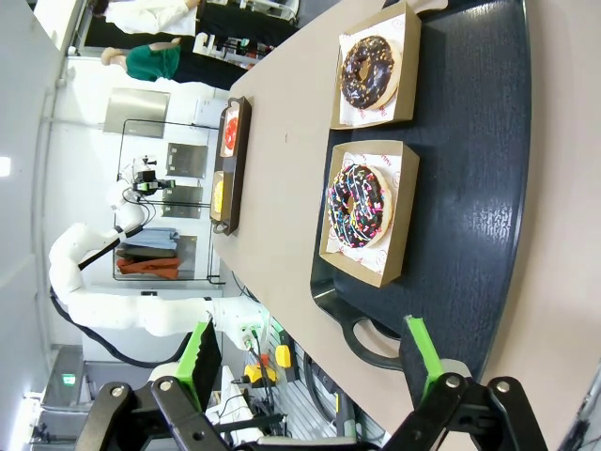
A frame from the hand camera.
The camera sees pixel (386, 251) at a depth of 33 centimetres.
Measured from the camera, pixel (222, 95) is 413 centimetres away.
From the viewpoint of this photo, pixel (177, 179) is 417 centimetres away.
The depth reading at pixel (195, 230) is 443 centimetres.
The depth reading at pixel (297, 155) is 59 centimetres.
